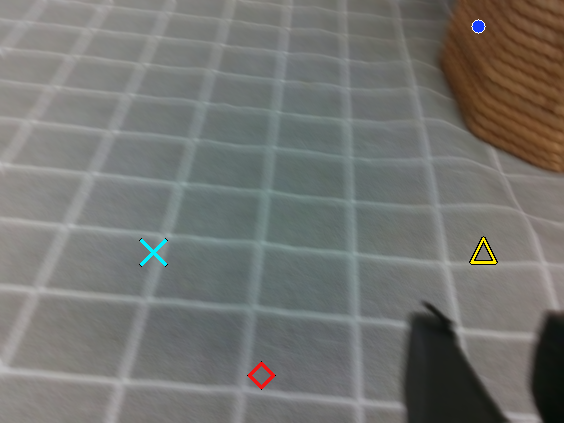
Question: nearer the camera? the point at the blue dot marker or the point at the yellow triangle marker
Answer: point at the yellow triangle marker

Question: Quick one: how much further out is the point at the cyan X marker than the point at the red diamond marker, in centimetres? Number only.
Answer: 3.8

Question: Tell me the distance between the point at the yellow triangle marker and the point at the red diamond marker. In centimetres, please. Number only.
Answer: 13.5

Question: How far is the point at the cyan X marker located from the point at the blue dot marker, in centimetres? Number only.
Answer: 24.9

